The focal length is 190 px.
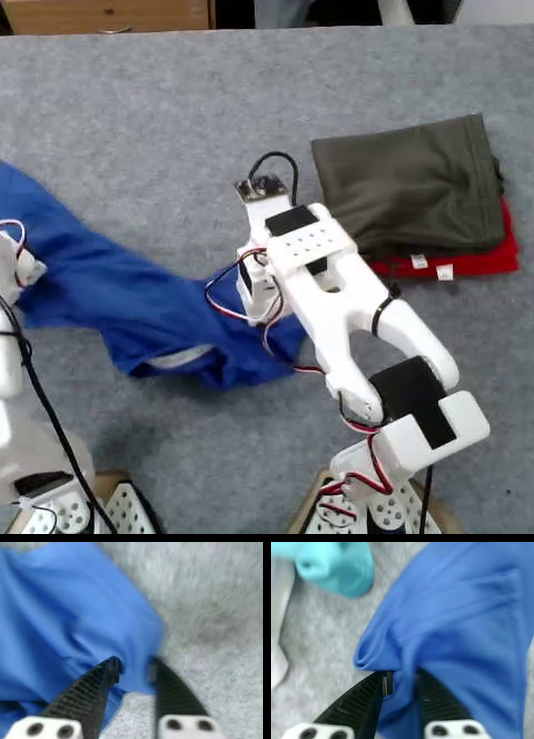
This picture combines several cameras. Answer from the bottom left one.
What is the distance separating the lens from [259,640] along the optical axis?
5.06 inches

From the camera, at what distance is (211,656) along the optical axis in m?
0.137

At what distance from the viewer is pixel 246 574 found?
107mm

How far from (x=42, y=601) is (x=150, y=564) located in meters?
0.070

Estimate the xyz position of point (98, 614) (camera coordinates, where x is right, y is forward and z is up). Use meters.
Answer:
(-0.020, 0.120, 0.015)

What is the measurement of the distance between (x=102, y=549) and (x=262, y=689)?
0.161m

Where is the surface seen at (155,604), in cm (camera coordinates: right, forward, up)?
(1.6, 11.8, 2.2)

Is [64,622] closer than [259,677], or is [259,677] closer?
[64,622]

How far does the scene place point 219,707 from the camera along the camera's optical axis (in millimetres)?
166

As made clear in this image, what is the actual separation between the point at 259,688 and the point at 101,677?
0.131 metres

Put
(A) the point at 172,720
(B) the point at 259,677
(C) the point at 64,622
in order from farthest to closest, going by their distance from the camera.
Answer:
(B) the point at 259,677 → (C) the point at 64,622 → (A) the point at 172,720

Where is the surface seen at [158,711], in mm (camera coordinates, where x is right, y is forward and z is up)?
(13, 85, -33)

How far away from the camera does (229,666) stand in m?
0.141

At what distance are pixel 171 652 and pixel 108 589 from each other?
0.064 m

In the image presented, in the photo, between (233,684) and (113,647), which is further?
(233,684)

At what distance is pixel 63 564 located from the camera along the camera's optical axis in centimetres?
10.5

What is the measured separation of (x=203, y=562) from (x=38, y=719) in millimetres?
112

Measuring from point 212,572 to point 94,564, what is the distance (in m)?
0.067

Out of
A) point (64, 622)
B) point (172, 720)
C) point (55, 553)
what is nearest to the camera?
point (172, 720)

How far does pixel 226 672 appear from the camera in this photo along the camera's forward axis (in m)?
0.144

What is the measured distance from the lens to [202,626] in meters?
0.125

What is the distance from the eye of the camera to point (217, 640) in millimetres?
130
